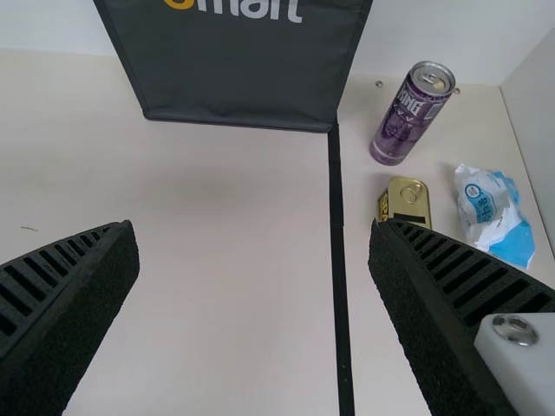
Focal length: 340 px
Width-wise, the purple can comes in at 5.5 centimeters.
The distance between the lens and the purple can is 39.2 centimeters.
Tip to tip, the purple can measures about 15.3 centimeters.
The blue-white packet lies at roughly 41.9 centimeters from the camera.
